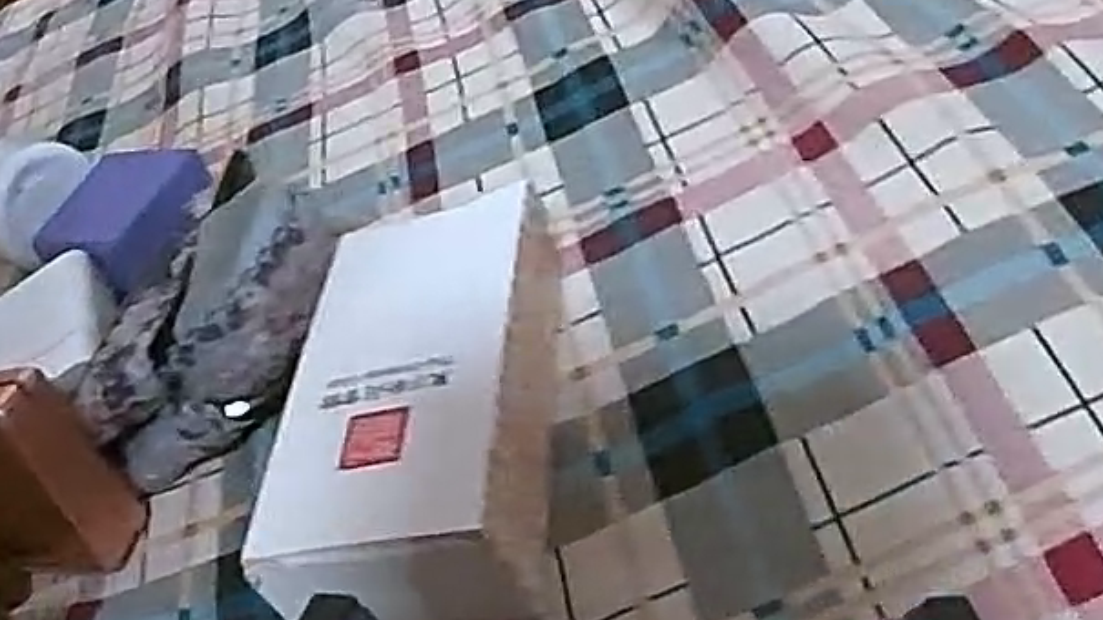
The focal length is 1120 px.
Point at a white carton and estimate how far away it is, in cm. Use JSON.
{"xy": [402, 491], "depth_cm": 15.9}
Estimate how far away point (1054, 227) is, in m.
0.18
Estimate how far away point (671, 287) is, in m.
0.20
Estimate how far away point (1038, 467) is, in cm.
14.9
